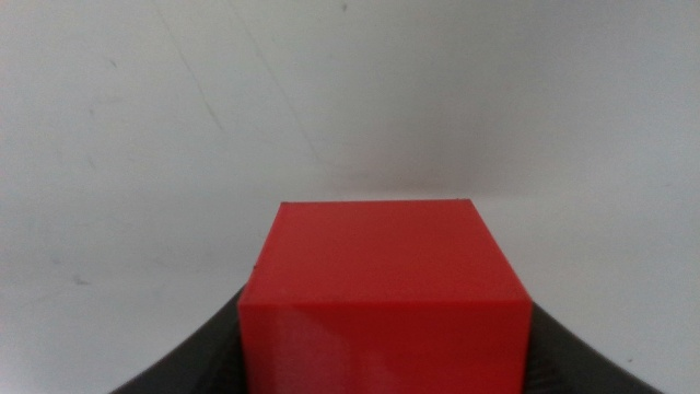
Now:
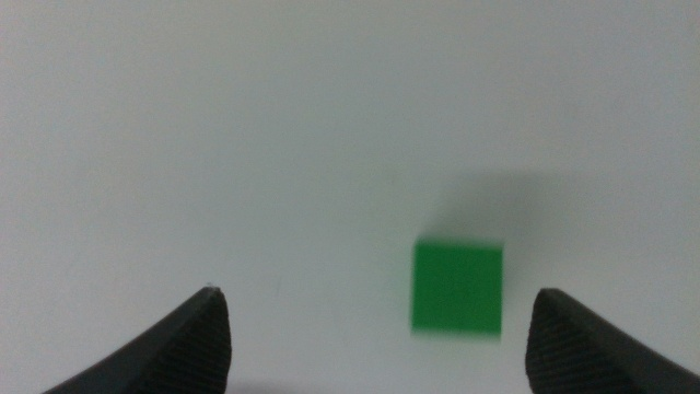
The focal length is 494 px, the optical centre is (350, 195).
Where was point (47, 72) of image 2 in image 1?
out of view
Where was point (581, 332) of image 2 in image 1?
on the gripper
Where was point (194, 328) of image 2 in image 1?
on the gripper
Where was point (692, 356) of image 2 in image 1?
out of view
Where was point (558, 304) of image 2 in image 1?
on the gripper
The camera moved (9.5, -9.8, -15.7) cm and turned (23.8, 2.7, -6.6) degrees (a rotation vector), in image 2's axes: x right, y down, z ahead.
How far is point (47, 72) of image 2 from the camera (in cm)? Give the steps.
In image 1: out of view, so can't triangulate
Estimated depth ≈ 36.5 cm
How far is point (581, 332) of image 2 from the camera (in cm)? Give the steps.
In image 1: it moves with the camera, so can't triangulate
Estimated depth ≈ 9.4 cm
